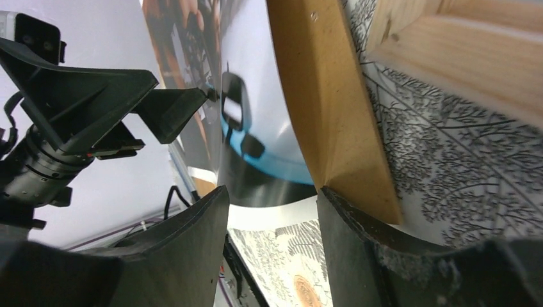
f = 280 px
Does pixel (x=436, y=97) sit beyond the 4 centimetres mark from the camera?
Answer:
Yep.
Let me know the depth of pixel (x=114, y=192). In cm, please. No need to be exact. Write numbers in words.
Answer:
Sixty-eight centimetres.
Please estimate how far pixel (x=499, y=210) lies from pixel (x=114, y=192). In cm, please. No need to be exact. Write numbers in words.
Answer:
Seventy-six centimetres.
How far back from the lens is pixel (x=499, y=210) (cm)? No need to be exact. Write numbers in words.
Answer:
Eight centimetres.
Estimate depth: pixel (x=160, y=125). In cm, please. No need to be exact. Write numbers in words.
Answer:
Thirty centimetres.
